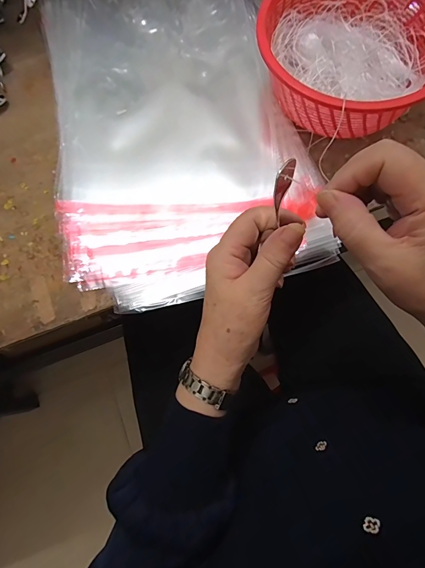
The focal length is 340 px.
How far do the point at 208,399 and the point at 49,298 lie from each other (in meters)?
0.189

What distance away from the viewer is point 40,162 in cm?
37.0

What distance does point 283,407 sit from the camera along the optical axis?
0.359m

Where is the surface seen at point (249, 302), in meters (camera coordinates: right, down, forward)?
(0.026, 0.013, 0.235)

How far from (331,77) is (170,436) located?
1.239 ft

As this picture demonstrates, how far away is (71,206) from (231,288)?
7.74 inches

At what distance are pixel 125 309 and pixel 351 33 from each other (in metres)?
0.378

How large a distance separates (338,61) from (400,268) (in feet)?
0.859

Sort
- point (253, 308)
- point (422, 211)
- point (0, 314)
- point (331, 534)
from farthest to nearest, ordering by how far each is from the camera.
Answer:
point (0, 314)
point (331, 534)
point (253, 308)
point (422, 211)

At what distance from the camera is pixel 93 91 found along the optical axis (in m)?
0.373

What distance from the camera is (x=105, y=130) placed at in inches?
14.15

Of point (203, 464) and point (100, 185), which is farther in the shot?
point (100, 185)

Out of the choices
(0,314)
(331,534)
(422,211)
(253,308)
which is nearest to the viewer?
(422,211)

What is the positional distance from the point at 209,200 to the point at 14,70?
29.2 centimetres

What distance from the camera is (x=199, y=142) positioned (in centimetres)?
35.8

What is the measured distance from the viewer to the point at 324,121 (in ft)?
1.045

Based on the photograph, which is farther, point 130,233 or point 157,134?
point 157,134

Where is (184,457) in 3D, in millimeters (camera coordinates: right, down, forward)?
(-23, 144, 281)

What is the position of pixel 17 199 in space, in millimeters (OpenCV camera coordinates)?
(-206, -89, 361)

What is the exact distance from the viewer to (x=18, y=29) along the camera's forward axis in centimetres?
41.5

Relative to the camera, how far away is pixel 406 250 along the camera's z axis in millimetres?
190

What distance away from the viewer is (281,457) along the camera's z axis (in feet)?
1.057

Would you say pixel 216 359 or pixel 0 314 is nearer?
pixel 216 359
